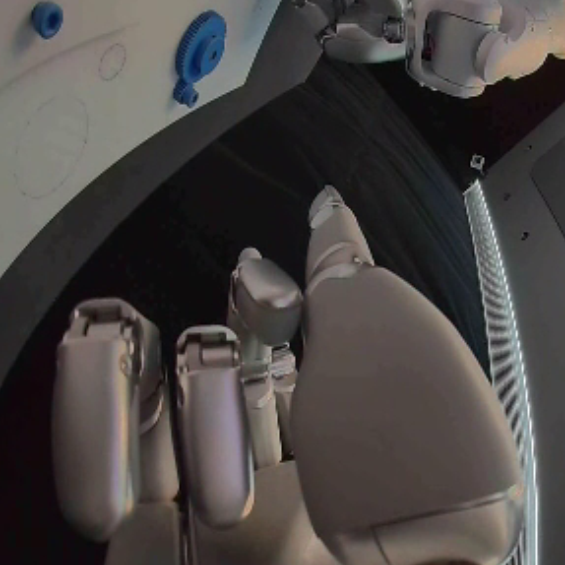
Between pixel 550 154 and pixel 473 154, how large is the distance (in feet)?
2.627

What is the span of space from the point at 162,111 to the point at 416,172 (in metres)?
1.974

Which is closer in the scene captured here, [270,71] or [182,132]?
[182,132]

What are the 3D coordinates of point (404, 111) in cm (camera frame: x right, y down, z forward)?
(115.4, -138.3, 223.5)

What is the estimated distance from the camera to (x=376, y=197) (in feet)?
4.102

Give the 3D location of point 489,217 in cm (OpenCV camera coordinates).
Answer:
(181.7, -50.2, 187.0)

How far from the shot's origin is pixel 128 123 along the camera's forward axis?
20.5 cm

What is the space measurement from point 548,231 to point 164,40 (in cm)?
218.8

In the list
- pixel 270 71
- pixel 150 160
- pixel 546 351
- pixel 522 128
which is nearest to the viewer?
pixel 150 160

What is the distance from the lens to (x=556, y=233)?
3.780 feet

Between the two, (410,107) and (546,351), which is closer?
(546,351)

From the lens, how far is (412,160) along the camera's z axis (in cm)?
183.9

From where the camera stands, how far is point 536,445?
765 millimetres

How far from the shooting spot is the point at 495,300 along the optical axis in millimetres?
1430

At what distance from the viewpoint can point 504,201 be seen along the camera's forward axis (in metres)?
1.768

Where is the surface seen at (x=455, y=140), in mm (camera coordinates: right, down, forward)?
(1694, -1187, 2157)

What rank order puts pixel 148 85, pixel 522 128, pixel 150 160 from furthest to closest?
pixel 522 128 → pixel 150 160 → pixel 148 85

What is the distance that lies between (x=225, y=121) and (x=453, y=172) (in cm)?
269.8

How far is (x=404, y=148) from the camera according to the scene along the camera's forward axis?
6.039ft

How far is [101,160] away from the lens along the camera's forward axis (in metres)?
0.198

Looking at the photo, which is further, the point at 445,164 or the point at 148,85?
the point at 445,164

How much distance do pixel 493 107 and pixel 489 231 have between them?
3.718 feet

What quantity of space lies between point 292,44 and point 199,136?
0.798 ft
